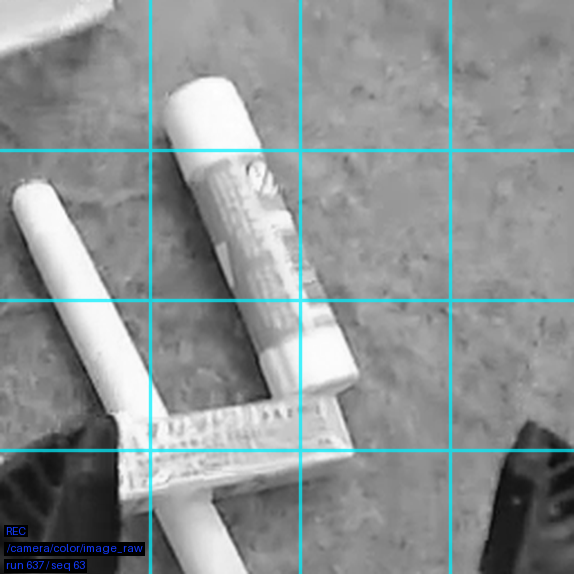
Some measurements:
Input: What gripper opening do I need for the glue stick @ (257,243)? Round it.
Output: 2 centimeters
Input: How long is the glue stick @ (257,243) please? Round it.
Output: 8 centimeters
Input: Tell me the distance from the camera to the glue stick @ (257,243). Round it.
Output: 23 centimeters
